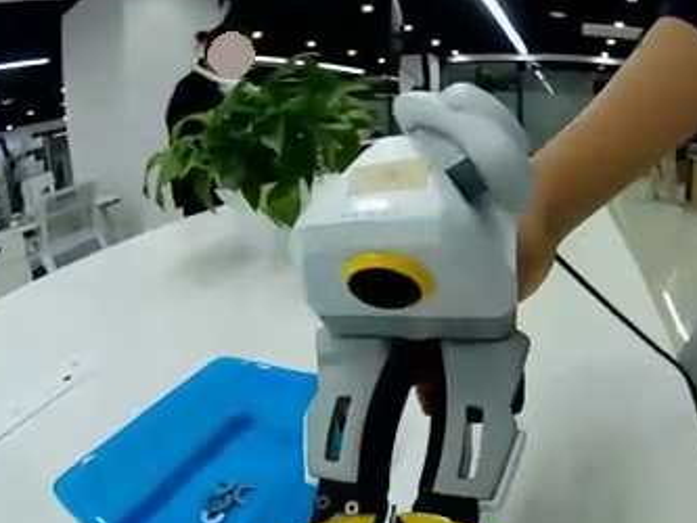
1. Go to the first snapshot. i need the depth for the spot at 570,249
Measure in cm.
66.6
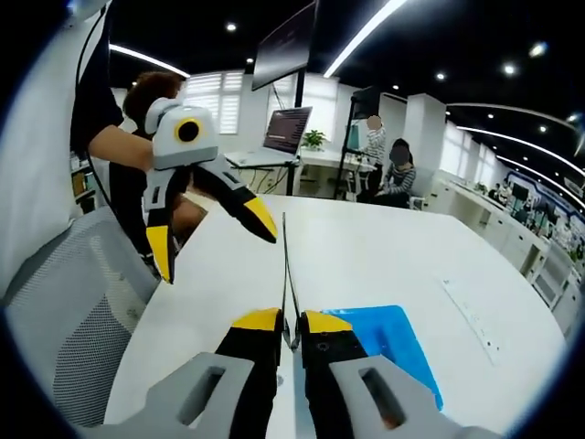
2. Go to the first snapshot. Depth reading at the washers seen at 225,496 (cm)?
23.8
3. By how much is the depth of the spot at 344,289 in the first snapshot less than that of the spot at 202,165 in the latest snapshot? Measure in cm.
5.3
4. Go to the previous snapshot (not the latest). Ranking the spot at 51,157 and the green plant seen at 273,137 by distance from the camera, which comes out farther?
spot at 51,157
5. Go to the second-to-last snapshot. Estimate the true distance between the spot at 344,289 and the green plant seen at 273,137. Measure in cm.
52.3
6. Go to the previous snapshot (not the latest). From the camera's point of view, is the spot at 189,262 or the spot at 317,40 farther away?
spot at 317,40
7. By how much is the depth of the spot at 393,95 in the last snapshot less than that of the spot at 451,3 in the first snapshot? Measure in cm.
94.0
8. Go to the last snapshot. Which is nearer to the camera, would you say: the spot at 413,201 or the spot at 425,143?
spot at 413,201
